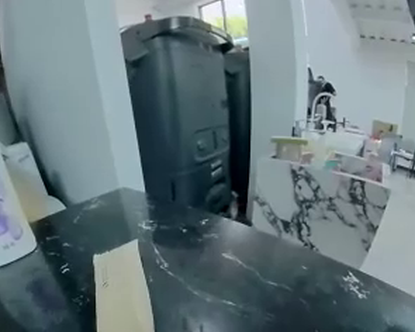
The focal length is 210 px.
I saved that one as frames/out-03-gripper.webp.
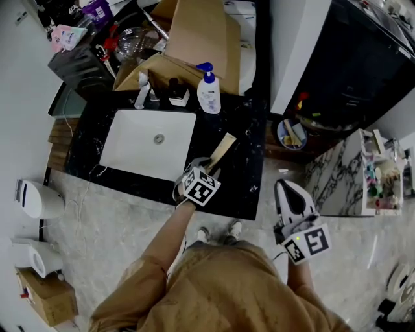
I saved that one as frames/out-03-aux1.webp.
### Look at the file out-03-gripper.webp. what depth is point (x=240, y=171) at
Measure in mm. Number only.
1502

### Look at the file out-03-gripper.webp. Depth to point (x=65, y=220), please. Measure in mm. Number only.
271

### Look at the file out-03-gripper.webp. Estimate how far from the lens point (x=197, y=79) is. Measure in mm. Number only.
960

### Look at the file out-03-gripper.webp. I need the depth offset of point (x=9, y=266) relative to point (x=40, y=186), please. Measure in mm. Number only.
-594

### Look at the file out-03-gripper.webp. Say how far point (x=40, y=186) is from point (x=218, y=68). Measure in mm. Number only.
996

